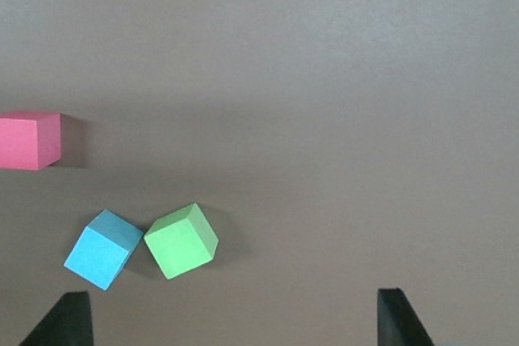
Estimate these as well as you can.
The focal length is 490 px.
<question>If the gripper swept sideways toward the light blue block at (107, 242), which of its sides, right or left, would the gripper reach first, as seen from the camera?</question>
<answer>Right</answer>
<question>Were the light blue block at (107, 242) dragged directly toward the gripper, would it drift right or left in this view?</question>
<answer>Right</answer>
